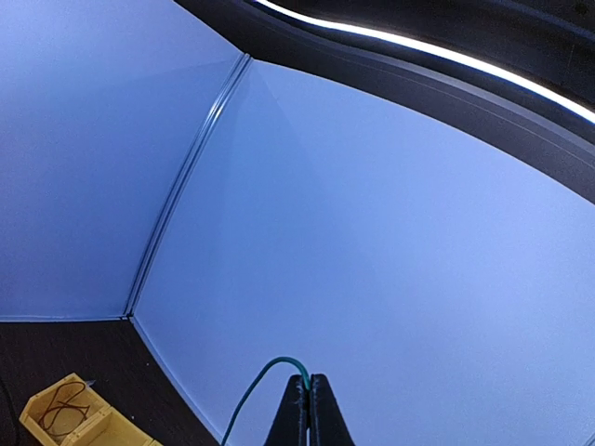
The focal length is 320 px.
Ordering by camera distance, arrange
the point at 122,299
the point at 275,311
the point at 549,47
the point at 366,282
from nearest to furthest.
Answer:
the point at 366,282 → the point at 275,311 → the point at 122,299 → the point at 549,47

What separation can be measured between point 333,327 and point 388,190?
0.30 meters

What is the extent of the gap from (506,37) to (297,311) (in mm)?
2349

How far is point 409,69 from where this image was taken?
246.5 cm

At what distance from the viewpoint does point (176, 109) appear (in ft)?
2.56

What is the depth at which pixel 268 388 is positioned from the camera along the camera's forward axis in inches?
26.30

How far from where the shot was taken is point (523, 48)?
160.9 centimetres

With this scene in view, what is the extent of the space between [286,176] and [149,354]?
69.2 cm

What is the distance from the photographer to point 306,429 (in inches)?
2.51

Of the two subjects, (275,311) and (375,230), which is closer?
(375,230)

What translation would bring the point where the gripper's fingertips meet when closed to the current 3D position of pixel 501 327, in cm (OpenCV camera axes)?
(34.7, 13.2, 36.3)

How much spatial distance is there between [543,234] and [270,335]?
0.60 metres

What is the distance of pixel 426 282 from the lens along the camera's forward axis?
53.9cm

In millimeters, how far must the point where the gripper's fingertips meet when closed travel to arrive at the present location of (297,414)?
25

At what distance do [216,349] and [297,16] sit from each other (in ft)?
10.40

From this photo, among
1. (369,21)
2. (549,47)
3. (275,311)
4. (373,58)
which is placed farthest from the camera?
(373,58)

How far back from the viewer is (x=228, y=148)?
33.18 inches

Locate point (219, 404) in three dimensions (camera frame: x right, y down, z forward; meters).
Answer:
(-0.221, 0.493, 0.730)

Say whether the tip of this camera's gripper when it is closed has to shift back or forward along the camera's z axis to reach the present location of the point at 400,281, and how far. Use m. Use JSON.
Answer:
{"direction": "forward", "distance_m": 0.472}

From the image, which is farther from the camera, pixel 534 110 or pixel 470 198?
pixel 534 110

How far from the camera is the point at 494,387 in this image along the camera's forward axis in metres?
0.44

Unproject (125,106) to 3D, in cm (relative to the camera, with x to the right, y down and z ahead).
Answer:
(-44.0, -28.5, 66.4)

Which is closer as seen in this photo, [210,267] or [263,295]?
[263,295]

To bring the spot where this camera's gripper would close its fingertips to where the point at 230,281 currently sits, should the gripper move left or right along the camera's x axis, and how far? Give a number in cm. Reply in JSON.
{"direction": "left", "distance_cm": 18.2}

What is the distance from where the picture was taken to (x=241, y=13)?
9.575 ft

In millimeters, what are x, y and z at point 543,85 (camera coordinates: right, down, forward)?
(1553, -877, 1488)

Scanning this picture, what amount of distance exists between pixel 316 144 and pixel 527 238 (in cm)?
48.2
